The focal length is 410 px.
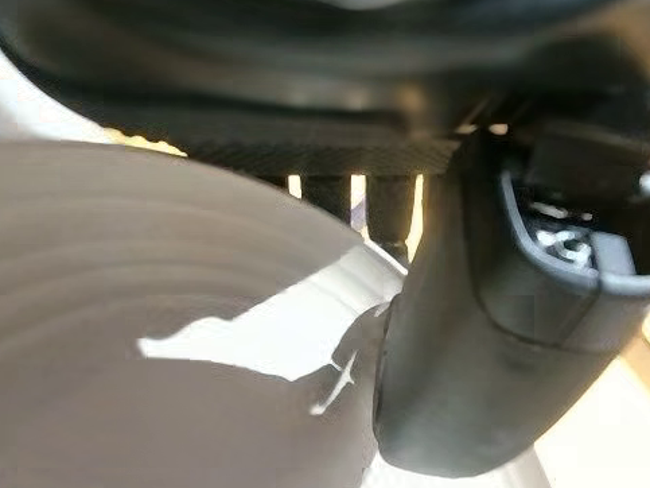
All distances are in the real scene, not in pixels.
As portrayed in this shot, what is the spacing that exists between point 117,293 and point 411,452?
7.8 centimetres

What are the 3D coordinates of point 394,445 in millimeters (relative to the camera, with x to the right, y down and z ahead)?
(14, 40, 77)

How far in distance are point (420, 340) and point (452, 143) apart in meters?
0.031

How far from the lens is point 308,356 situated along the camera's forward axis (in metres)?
0.107

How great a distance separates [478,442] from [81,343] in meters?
0.090

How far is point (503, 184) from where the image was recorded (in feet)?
0.156

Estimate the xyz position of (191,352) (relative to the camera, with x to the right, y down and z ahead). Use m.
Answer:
(-0.033, 0.027, 0.105)

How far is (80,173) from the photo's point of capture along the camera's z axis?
0.092 metres

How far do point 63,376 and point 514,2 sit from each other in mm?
108

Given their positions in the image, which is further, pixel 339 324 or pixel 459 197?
pixel 339 324

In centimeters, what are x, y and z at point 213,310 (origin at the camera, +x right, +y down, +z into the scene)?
(-2.9, 1.8, 11.0)

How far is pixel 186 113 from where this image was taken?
66 mm

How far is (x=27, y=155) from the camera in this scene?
8.6cm

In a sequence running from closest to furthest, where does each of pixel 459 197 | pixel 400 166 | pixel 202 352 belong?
pixel 459 197 → pixel 400 166 → pixel 202 352

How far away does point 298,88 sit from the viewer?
0.056 metres

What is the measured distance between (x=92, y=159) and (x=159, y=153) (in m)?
0.012

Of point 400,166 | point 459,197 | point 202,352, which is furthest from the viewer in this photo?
point 202,352

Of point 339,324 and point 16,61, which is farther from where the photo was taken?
point 339,324

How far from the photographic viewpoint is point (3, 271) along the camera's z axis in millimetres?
95

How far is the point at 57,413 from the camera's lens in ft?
0.303

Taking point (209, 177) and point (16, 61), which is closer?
point (16, 61)

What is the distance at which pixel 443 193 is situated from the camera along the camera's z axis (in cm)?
5.7
